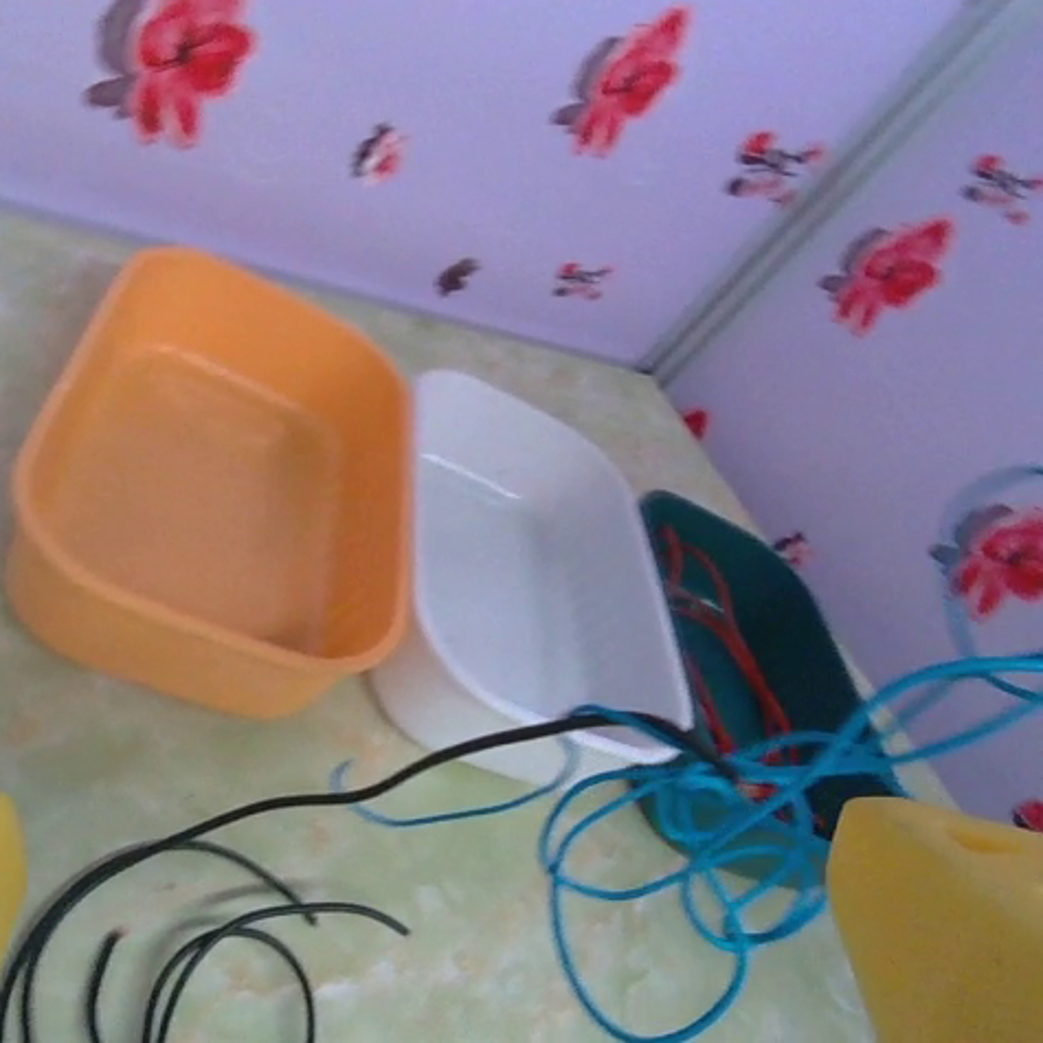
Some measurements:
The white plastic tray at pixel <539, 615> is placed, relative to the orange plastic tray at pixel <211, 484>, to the right in this shot.
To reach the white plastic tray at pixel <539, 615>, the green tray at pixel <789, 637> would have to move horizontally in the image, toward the left.
